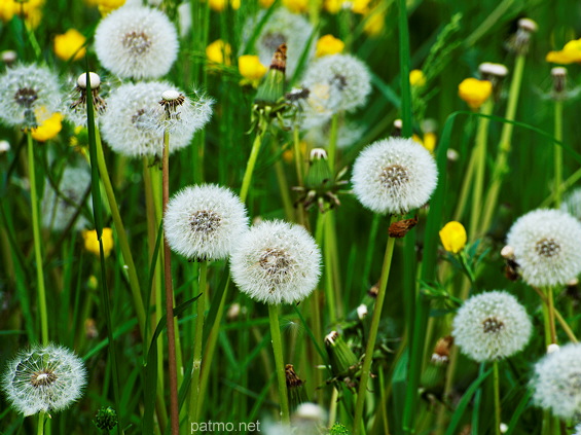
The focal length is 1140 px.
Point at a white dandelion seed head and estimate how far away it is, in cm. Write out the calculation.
Location: (149, 119)
Endpoints: (101, 121), (209, 117)
Size in the image = sqrt((209 - 101)^2 + (121 - 117)^2) = 108 px
True size ≈ 5.1 cm
Depth = focal length * true size / size in the image = 1140 * 5.1 / 108 = 53.8 cm
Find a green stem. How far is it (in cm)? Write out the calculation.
Location: (36, 240)
Endpoints: (28, 133), (44, 345)
Size in the image = sqrt((44 - 28)^2 + (345 - 133)^2) = 213 px
True size ≈ 10.6 cm
Depth = focal length * true size / size in the image = 1140 * 10.6 / 213 = 56.7 cm
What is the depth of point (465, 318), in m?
0.561
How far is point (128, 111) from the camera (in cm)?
53.9
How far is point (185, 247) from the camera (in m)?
0.482
